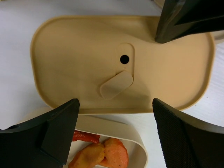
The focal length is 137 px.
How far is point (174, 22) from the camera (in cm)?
9.7
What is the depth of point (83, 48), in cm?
13.5
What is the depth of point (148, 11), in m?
0.17
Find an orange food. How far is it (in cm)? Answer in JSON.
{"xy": [101, 154], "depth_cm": 20.1}
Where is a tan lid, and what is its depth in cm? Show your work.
Position in the image: (87, 59)
Edge pixels: (32, 65), (212, 65)
Size in the image = 212 - 32 = 180 px
Physical size ≈ 18.7 cm
Depth = focal length · physical size / size in the image = 137 · 18.7 / 180 = 14.2 cm
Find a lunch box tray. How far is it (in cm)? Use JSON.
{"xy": [135, 135], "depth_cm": 19.4}
